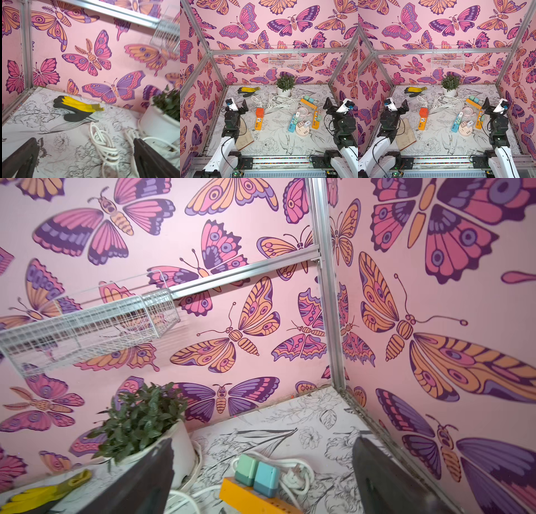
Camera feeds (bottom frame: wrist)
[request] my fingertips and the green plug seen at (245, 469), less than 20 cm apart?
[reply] No
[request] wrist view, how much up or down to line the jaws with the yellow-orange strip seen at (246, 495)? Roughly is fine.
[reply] The up/down offset of the yellow-orange strip seen at (246, 495) from the tool axis, in the gripper's own frame, is 30 cm down.
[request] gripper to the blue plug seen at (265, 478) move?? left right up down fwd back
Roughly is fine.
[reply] The arm brings its fingertips to the blue plug seen at (265, 478) by translating the gripper 0 cm right, 29 cm down and 15 cm forward.
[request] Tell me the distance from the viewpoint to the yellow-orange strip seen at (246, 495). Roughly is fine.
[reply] The yellow-orange strip seen at (246, 495) is at a depth of 34 cm.
